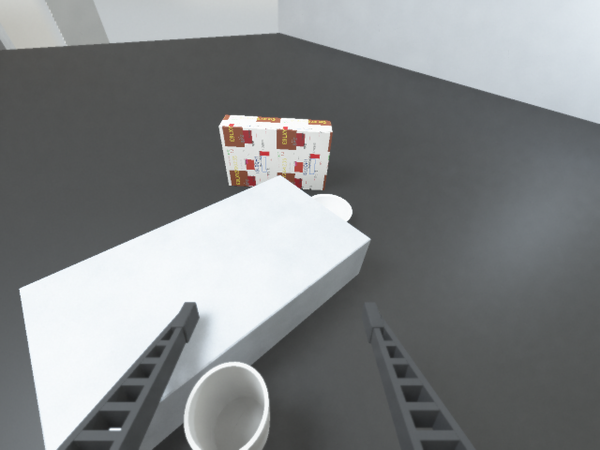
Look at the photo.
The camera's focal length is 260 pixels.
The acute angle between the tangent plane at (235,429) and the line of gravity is 90 degrees.
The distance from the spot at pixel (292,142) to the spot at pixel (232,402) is 10 inches.
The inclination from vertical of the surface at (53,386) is 90 degrees.
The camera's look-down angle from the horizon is 44 degrees.
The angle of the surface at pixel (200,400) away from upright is 1 degree.
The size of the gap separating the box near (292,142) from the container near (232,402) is 9 inches.
